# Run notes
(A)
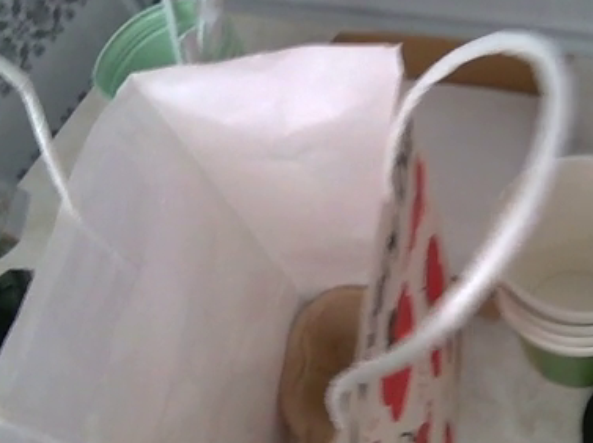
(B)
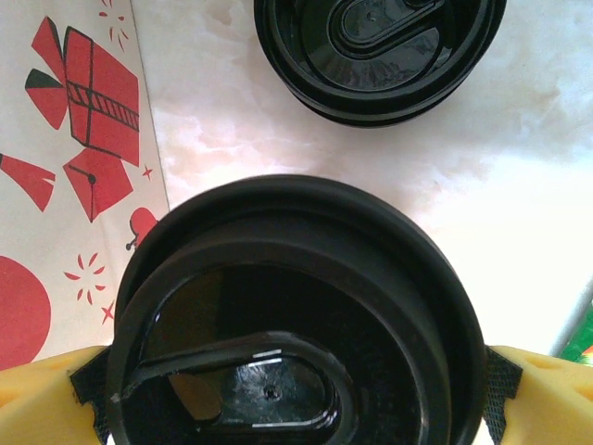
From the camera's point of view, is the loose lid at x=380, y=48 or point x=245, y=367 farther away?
the loose lid at x=380, y=48
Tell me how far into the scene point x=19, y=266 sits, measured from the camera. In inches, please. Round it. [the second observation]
about 4 inches
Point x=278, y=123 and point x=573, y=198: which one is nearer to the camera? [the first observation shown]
point x=278, y=123
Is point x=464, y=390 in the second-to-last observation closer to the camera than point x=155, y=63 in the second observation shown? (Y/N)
N
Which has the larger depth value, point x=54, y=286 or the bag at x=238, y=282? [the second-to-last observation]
the bag at x=238, y=282
